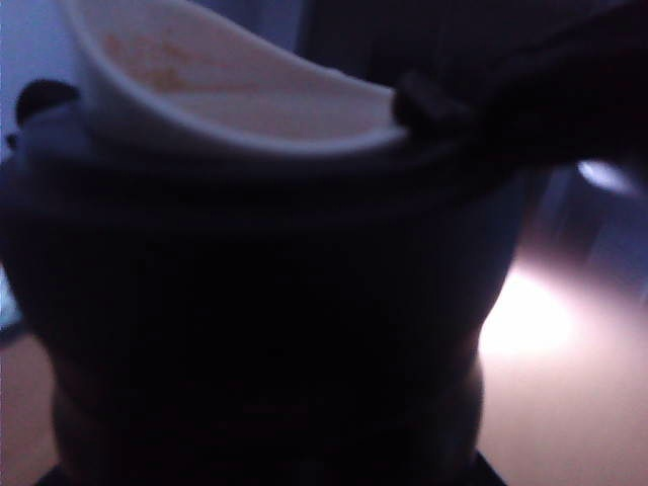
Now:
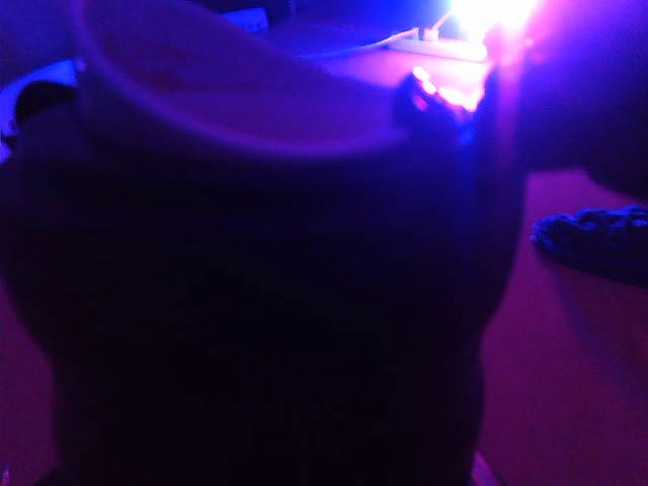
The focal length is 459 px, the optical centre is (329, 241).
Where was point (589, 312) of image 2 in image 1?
out of view
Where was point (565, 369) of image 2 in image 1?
out of view
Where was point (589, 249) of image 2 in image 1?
out of view
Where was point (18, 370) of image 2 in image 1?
out of view
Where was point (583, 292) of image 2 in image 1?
out of view
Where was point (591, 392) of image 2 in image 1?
out of view
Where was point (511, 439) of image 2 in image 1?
out of view
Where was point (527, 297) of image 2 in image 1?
out of view
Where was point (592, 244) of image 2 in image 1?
out of view
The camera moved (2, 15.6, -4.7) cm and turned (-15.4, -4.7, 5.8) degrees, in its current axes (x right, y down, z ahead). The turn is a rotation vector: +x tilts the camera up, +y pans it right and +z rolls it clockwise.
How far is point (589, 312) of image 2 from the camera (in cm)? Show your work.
In image 1: out of view, so can't triangulate
Depth by eye: about 40.6 cm
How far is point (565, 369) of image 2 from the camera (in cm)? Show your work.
In image 1: out of view, so can't triangulate
Depth by eye: about 35.0 cm
